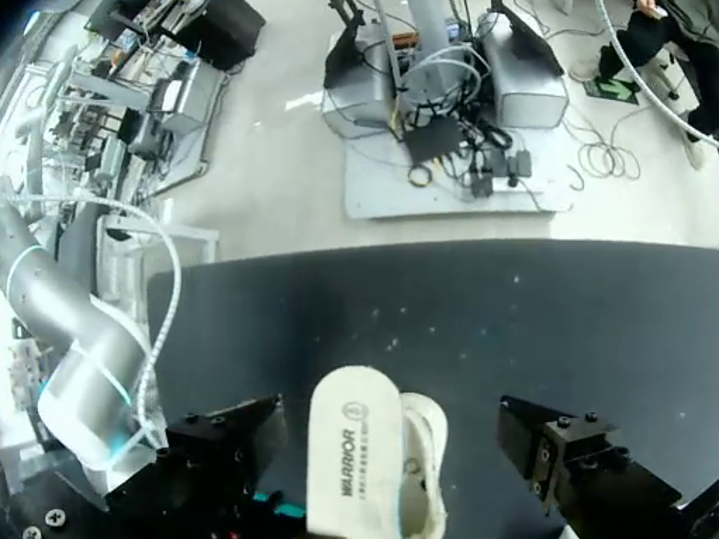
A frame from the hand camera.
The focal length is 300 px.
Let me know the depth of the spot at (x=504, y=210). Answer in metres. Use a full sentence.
The estimated depth of the spot at (x=504, y=210) from the camera is 0.86 metres.

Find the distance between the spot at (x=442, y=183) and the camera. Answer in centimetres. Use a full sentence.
The spot at (x=442, y=183) appears at a camera distance of 94 centimetres.

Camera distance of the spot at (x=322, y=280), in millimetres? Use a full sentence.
The distance between the lens and the spot at (x=322, y=280) is 353 millimetres.

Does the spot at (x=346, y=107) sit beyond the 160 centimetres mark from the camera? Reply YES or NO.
NO

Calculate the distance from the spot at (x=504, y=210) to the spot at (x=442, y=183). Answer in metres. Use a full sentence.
The direct distance between the spot at (x=504, y=210) and the spot at (x=442, y=183) works out to 0.22 metres.

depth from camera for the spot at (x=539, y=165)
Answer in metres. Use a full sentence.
The range from the camera to the spot at (x=539, y=165) is 0.82 metres.

